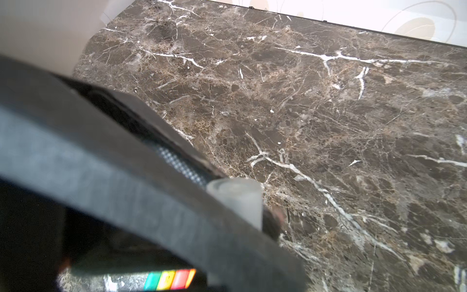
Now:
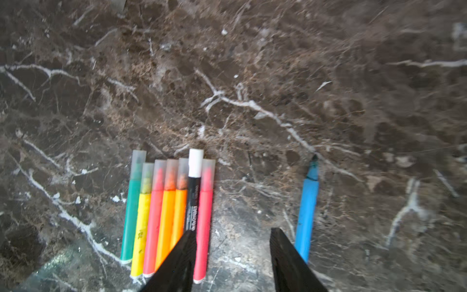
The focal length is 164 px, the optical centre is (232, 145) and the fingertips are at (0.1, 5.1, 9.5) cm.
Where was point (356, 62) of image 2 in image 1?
[380, 149]
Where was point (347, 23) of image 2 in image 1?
[369, 121]
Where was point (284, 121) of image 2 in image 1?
[321, 186]
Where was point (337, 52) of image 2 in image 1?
[363, 139]
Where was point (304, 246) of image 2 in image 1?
out of view
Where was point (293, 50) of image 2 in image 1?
[327, 132]
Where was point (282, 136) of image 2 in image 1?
[320, 199]
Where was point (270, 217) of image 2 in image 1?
[308, 285]
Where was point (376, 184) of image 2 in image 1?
[420, 267]
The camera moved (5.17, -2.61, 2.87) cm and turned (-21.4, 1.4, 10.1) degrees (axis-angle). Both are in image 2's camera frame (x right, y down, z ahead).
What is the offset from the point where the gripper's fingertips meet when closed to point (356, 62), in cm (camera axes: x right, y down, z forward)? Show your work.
Match in image 1: (380, 149)
Lens distortion: small
Corrected for the turn = (380, 149) rotated by (21.4, -1.4, -10.1) degrees = (379, 58)
Parallax in x = 379 − 356 = 23 px
Pixels from centre = 379 − 232 = 147 px
Depth = (focal length × move right − pixels from centre × move ahead) ÷ parallax = (164 × 5.17 − 147 × 2.87) ÷ 23 = (847.88 − 421.89) ÷ 23 = 425.99 ÷ 23 = 18.5 cm
Right of the camera ≈ 14.0 cm
Down from the camera ≈ -8.8 cm
From the fingertips = (right, down, depth) − fingertips = (14.0, -8.8, 18.5) − (0.1, 5.1, 9.5) = (13.9, -13.9, 9.0) cm
Would closing now pinch that exact spot? no
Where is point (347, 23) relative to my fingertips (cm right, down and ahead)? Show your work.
Match in image 1: (369, 121)
Lens distortion: small
Corrected for the turn = (369, 121) rotated by (21.4, -1.4, -10.1) degrees = (372, 24)
Parallax in x = 372 − 347 = 25 px
Pixels from centre = 372 − 232 = 140 px
Depth = (focal length × move right − pixels from centre × move ahead) ÷ parallax = (164 × 5.17 − 140 × 2.87) ÷ 25 = (847.88 − 401.8) ÷ 25 = 446.08 ÷ 25 = 17.8 cm
Right of the camera ≈ 12.5 cm
Down from the camera ≈ -12.4 cm
From the fingertips = (right, down, depth) − fingertips = (12.5, -12.4, 17.8) − (0.1, 5.1, 9.5) = (12.4, -17.5, 8.3) cm
Would closing now pinch that exact spot? no
